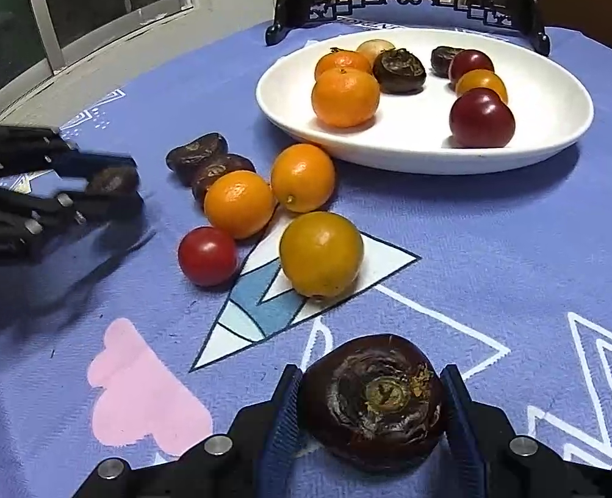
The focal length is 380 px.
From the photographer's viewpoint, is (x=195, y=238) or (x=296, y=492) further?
(x=195, y=238)

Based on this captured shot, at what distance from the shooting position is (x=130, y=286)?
193 millimetres

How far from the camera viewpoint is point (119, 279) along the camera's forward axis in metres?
0.198

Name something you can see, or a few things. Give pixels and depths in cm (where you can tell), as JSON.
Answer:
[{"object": "white plate", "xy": [554, 132]}, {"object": "yellow-orange fruit", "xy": [320, 253], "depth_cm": 14.8}, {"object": "small red fruit", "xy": [207, 255], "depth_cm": 16.8}]

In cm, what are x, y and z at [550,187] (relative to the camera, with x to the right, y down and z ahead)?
(14.5, -4.0, 19.1)

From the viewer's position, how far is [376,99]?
0.233m

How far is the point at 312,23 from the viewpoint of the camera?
51.3 cm

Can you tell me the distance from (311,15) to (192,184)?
430 millimetres

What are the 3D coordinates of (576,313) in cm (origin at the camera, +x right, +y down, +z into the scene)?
(11.9, 2.7, 13.3)

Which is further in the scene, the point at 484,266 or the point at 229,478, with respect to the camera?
the point at 484,266

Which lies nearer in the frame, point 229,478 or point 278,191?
point 229,478

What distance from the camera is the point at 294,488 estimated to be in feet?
0.363

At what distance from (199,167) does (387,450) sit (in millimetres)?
200

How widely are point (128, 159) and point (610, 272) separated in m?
0.286

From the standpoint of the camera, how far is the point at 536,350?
0.127m

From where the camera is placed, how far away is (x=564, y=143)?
0.164 m

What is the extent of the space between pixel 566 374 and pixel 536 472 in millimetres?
83

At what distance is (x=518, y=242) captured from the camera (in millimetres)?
167
